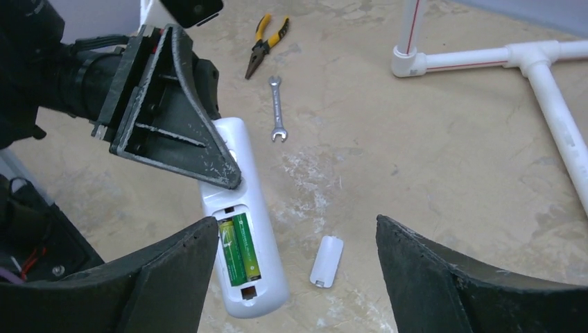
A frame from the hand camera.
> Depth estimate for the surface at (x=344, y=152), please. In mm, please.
Around 432 millimetres
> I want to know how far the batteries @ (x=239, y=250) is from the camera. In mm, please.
Around 204 millimetres
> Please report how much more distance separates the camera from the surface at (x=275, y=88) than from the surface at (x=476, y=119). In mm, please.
Around 79 millimetres
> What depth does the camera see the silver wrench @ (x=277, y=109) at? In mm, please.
Around 482 millimetres
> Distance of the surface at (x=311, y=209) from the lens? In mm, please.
Around 399 millimetres
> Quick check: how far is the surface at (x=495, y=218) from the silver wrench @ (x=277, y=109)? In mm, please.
Around 335 millimetres
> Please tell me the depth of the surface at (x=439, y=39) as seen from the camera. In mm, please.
Around 511 millimetres
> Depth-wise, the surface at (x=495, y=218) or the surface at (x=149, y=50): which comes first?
The surface at (x=149, y=50)
